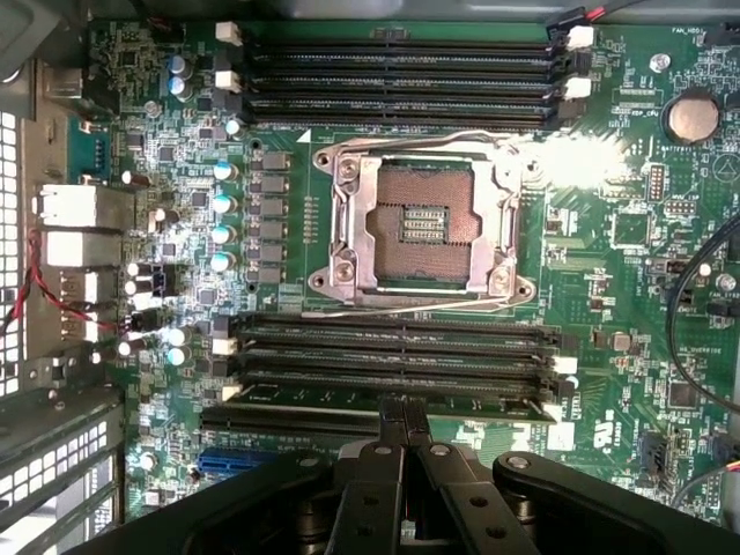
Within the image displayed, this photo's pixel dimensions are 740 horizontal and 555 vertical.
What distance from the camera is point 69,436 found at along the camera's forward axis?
0.610 feet

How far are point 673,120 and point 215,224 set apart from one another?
20.8 cm

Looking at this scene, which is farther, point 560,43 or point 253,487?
point 560,43

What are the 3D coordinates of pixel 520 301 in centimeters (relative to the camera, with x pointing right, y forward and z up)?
(6.8, 20.4, -0.8)

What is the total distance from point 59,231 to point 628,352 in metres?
0.253

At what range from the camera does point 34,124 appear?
18.5 centimetres

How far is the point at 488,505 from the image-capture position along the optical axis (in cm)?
8.1

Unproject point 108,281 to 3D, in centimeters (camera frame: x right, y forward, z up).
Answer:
(-12.3, 21.2, 0.1)

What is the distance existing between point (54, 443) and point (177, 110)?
0.500 feet

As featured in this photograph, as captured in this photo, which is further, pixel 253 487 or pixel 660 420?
pixel 660 420

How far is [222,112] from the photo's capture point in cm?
21.0

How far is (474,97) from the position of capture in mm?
199

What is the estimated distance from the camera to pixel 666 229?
0.198 metres

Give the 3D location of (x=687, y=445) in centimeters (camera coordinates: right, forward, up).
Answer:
(14.5, 20.4, -7.4)

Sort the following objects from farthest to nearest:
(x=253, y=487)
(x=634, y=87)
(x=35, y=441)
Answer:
(x=634, y=87) → (x=35, y=441) → (x=253, y=487)

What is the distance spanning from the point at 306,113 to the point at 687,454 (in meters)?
0.232

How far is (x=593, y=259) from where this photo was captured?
0.201 m

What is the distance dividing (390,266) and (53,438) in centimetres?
15.3

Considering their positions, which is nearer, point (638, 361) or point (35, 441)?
point (35, 441)

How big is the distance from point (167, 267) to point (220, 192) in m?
0.043

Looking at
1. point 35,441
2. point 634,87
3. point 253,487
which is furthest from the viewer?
point 634,87

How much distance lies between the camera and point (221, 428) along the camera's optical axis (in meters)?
0.210

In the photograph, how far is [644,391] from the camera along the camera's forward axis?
0.204 meters
